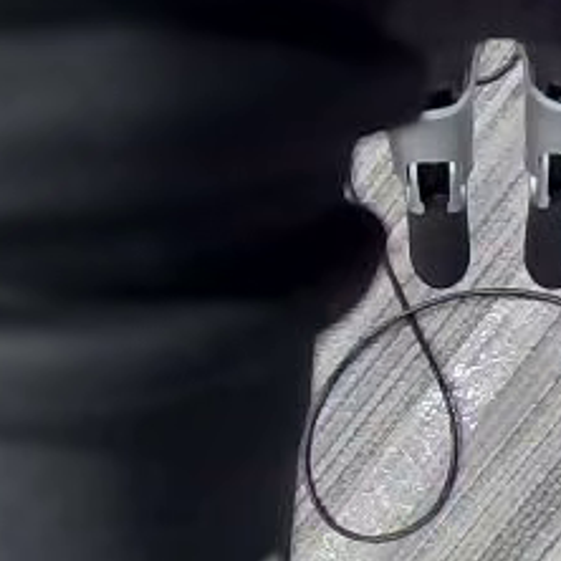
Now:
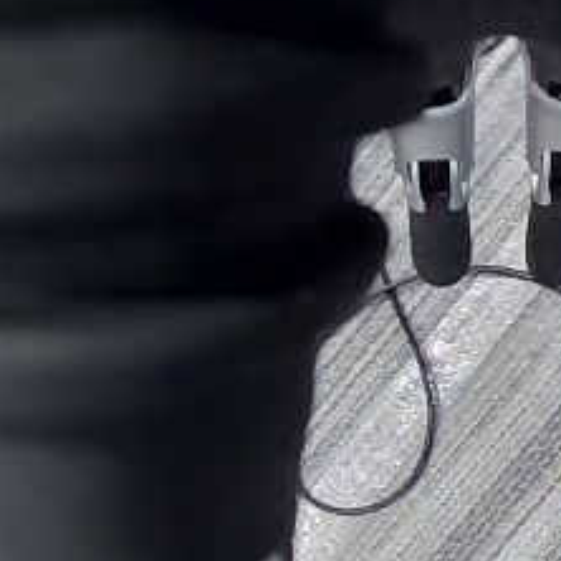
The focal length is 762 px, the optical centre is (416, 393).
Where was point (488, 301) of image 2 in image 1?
[510, 325]
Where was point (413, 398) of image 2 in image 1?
[436, 422]
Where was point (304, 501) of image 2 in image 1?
[329, 527]
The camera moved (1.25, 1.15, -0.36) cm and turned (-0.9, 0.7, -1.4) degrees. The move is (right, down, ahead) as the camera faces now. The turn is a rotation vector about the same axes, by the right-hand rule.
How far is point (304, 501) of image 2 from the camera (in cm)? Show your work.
Match in image 1: (329, 527)
Lens distortion: small
Without the rotation = (329, 527) rotated by (0.9, -0.7, 1.4) degrees = (317, 513)
Disparity in x = 317 - 304 = 13 px
Pixels from centre = 317 - 416 = -99 px
Depth = (focal length * move right - pixels from centre * move ahead) / disparity = (762 * 1.25 - (-99) * (-0.36)) / 13 = (952.5 - 35.64) / 13 = 916.86 / 13 = 70.5 cm
